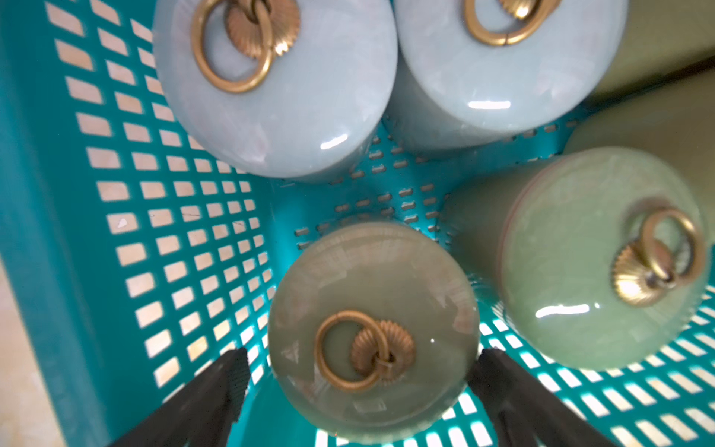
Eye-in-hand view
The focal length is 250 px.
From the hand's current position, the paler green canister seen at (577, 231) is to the right.
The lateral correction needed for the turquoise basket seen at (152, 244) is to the left.
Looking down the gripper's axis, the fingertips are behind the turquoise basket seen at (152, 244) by 1.9 centimetres.
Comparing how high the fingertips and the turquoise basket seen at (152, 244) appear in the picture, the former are lower.
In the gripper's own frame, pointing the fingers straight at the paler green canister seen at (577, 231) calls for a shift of 7.3 centimetres right and 4.6 centimetres up.
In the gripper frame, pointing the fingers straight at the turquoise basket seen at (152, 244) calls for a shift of 7.9 centimetres left and 3.7 centimetres up.
